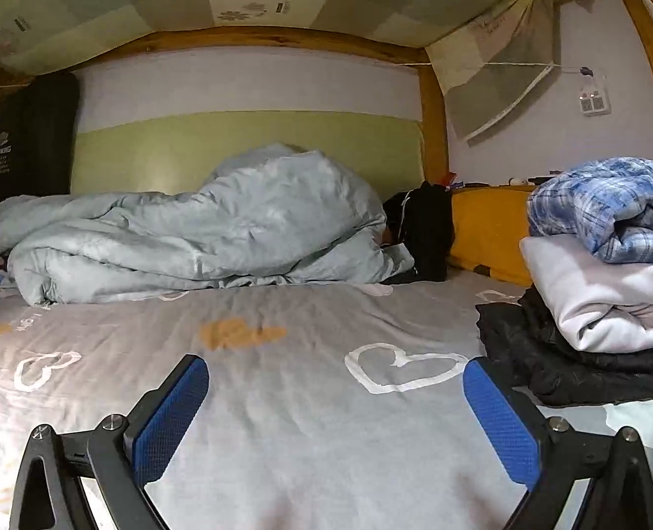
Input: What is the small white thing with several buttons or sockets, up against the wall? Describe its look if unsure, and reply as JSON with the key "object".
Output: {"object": "small white rectangular electrical fitting"}
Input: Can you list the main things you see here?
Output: I see a bed with a grey heart-patterned sheet, a rumpled grey comforter, a stack of folded fabrics, a black item beside the comforter, a hanging cloth, and two gripper fingers with blue pads.
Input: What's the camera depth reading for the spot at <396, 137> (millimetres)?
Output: 1148
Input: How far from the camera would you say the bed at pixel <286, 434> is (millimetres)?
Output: 213
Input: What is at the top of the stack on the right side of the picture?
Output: It is a folded blue and white plaid cloth.
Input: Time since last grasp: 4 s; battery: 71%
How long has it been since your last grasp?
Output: 4 seconds
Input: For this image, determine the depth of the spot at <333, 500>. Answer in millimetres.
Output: 145
